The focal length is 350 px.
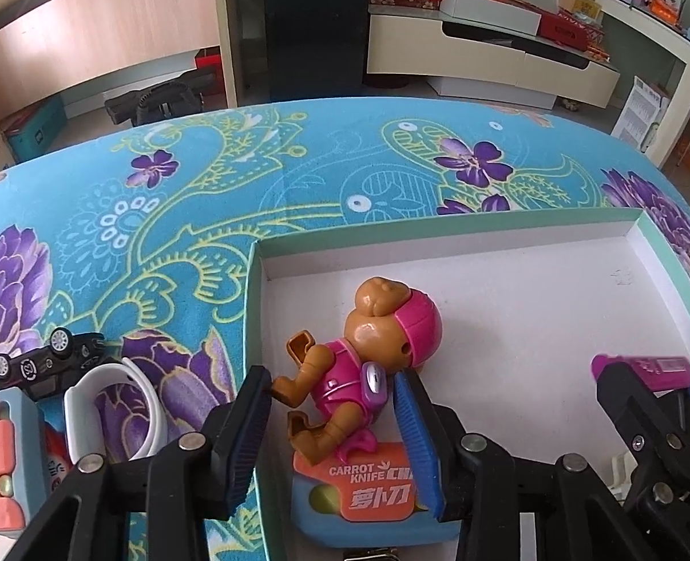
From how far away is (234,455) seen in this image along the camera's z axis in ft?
0.241

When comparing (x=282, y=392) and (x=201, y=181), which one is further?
(x=201, y=181)

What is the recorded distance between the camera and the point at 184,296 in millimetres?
176

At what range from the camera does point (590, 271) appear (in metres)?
0.197

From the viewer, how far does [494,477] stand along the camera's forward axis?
0.063 m

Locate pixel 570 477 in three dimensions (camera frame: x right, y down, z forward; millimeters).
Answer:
(52, 44, 58)

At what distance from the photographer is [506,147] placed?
10.50 inches

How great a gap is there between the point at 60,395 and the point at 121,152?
0.669 feet

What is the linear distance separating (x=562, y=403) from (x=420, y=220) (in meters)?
0.121

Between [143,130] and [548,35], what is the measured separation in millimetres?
1600

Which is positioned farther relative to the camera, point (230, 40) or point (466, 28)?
point (466, 28)

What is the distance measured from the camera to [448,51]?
1.025 meters

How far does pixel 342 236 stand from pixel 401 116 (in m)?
0.170

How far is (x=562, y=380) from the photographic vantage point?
154 millimetres

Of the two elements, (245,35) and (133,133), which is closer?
(133,133)

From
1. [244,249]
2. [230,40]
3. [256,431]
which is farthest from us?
[230,40]

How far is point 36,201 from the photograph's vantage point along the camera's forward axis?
0.693ft

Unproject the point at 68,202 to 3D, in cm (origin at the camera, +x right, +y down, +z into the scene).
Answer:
(-21.6, -6.3, 20.9)

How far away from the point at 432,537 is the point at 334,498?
0.040 metres

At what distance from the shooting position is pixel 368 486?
10.7 centimetres

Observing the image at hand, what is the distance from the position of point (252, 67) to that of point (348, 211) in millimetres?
1242

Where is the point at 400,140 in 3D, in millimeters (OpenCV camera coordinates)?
(44, -108, 255)

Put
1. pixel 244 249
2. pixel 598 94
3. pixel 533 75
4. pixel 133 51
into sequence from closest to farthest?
pixel 244 249 → pixel 133 51 → pixel 533 75 → pixel 598 94
